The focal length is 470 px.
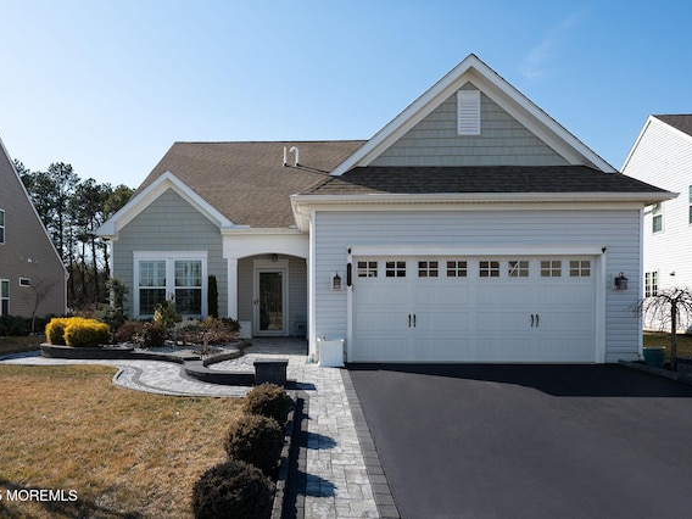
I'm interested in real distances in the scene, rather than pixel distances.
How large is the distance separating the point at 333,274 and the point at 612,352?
7.03 metres

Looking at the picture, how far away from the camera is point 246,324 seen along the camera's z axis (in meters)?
15.8

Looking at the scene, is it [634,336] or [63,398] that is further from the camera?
[634,336]

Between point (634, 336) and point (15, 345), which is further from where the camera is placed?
point (15, 345)

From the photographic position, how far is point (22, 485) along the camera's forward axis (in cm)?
463

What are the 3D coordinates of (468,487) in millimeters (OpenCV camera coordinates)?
(1229, 2292, 4685)

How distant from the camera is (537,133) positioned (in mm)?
12034

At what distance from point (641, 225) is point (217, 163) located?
16141mm

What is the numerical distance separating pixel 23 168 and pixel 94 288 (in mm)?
11328

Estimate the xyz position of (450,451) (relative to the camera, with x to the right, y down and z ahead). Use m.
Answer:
(1.26, 2.32, 5.65)

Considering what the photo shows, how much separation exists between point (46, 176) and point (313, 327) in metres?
37.3

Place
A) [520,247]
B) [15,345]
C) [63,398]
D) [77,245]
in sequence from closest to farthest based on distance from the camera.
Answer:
1. [63,398]
2. [520,247]
3. [15,345]
4. [77,245]

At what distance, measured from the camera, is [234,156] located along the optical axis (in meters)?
21.2

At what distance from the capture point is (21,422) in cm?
654

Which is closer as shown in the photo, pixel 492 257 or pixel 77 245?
pixel 492 257

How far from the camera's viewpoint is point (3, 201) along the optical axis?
20.9 meters

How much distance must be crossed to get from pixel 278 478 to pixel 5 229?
22.3m

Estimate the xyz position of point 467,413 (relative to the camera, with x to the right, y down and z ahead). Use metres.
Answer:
(1.87, 2.38, 7.21)

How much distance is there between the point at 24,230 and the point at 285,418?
73.3ft

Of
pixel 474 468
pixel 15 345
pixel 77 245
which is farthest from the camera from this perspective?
pixel 77 245

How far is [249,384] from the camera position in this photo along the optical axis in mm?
8739

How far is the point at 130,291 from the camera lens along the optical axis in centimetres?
1575

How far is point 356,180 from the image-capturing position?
11.6 meters
